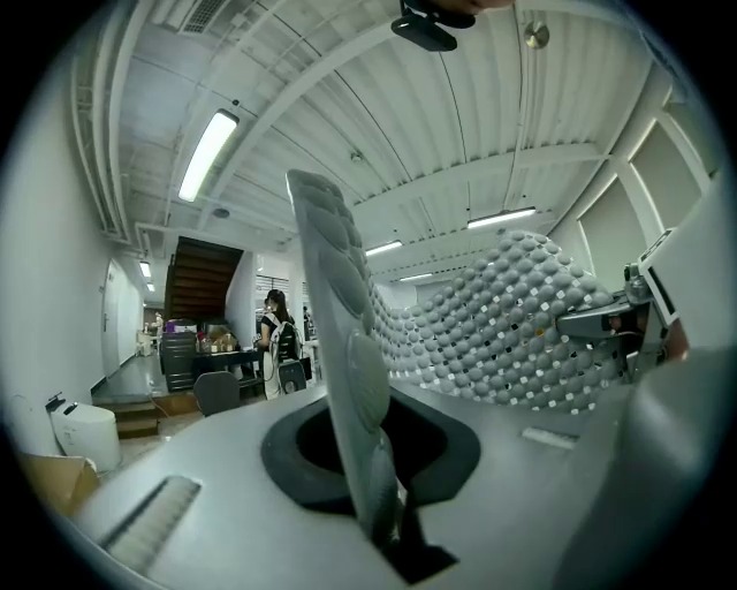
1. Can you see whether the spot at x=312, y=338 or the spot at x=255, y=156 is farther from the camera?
spot at x=312, y=338
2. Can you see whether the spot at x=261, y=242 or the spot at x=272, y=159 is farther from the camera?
spot at x=261, y=242
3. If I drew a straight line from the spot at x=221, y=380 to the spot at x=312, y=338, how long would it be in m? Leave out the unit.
2.80
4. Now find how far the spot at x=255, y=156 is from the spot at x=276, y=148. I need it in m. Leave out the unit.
0.27
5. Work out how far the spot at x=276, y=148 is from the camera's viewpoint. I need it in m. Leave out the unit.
1.35
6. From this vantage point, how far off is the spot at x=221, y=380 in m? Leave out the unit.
1.18
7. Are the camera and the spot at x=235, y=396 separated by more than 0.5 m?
Yes
